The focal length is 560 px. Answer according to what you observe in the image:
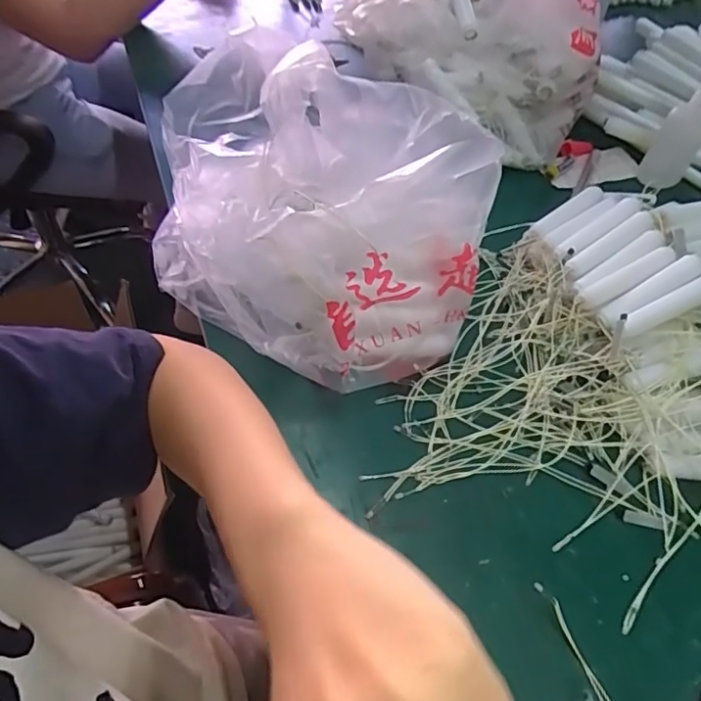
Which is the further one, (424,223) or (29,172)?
(29,172)

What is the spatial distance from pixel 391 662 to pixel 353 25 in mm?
717

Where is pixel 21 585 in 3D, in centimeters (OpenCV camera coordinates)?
(-17.5, 12.5, 30.5)

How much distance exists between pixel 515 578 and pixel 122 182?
40.16 inches

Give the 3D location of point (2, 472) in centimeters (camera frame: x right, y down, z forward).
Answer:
(-15.5, 5.4, 25.6)

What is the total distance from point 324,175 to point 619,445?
304 mm

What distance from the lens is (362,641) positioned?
0.16 metres

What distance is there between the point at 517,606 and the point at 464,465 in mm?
99

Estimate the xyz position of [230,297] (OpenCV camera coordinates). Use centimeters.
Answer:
(-9.5, -4.2, 44.9)

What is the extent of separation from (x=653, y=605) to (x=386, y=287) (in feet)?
0.92

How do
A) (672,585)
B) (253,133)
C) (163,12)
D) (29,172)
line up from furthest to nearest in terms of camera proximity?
(29,172), (163,12), (253,133), (672,585)

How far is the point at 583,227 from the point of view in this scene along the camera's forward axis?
504 millimetres

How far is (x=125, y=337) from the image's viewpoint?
32.8cm

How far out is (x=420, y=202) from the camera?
1.243 feet

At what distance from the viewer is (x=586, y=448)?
42.0 cm

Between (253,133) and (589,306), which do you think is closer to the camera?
(589,306)

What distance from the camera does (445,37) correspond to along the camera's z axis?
2.024 ft

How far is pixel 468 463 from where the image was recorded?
1.358ft

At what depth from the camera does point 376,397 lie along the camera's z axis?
0.44 metres

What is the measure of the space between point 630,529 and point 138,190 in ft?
3.44

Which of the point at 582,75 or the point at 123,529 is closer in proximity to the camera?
the point at 582,75

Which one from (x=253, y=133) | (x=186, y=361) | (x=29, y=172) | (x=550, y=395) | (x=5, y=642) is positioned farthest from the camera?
(x=29, y=172)

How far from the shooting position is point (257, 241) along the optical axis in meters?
0.38
